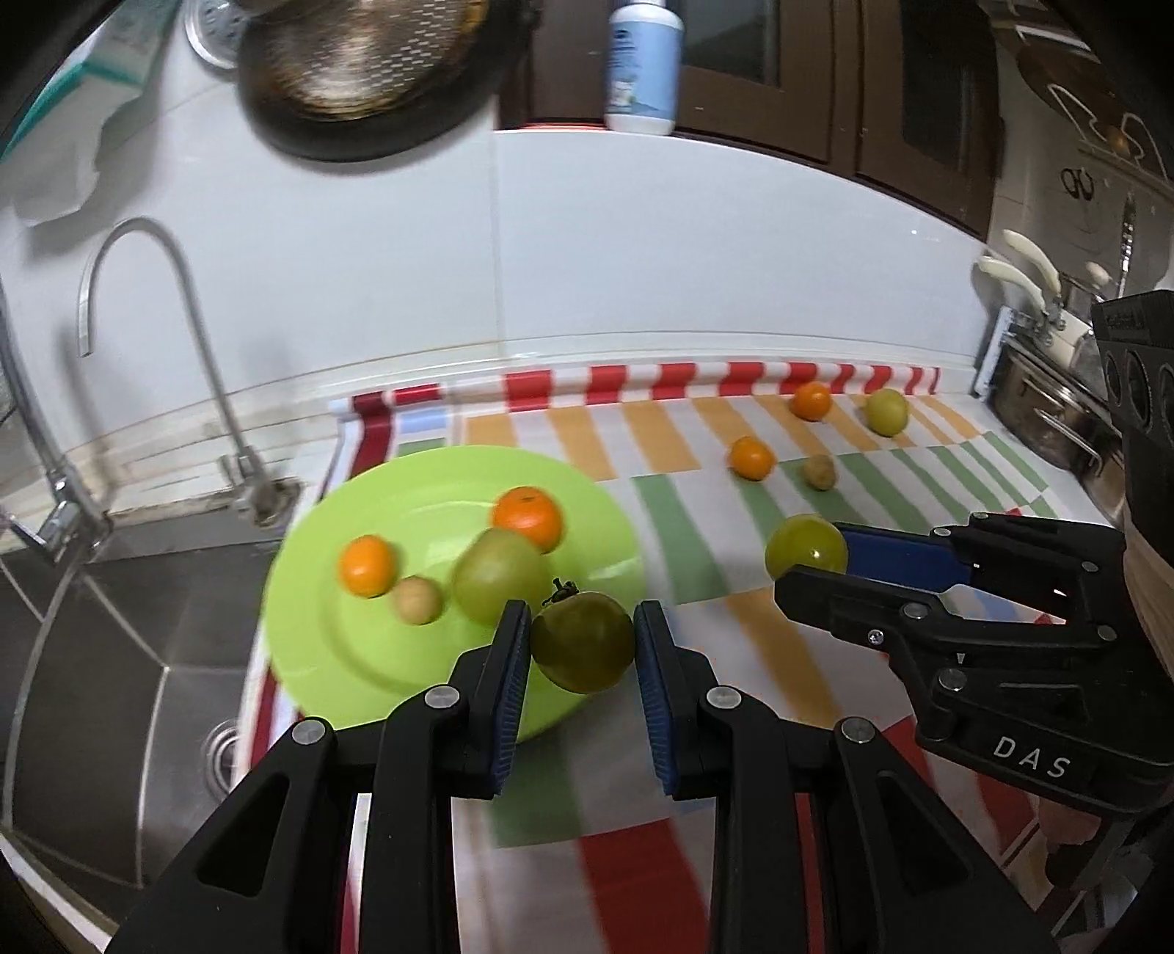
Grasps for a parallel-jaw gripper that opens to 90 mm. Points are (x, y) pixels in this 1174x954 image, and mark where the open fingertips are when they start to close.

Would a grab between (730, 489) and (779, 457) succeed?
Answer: Yes

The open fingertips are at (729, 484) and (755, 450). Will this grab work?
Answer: Yes

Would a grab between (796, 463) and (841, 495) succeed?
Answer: Yes

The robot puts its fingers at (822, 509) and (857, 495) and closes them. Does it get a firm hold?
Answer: No

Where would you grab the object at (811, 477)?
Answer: [[789, 467], [845, 492]]

